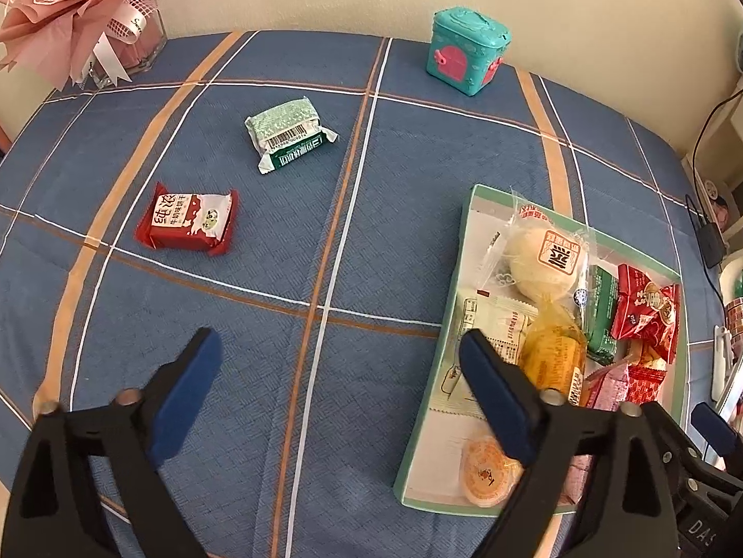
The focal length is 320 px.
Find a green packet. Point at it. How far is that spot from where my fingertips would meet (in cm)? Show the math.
Where the fingertips would meet: pixel (337, 327), depth ≈ 13.1 cm
Green packet: pixel (286, 132), depth ≈ 25.5 cm
Forward = object depth - fingertip depth = 25.5 - 13.1 = 12.4 cm
Right of the fingertips ≈ -4.3 cm
Down from the fingertips ≈ -13.1 cm
Straight-line distance = √(forward² + right² + down²) = √(12.4² + (-4.3)² + (-13.1)²) = 18.5 cm
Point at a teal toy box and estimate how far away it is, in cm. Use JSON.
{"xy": [468, 43], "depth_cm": 26.3}
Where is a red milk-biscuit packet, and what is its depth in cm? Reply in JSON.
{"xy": [174, 220], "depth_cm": 21.9}
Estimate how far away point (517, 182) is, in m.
0.261
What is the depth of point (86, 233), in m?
0.239
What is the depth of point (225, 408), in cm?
18.3
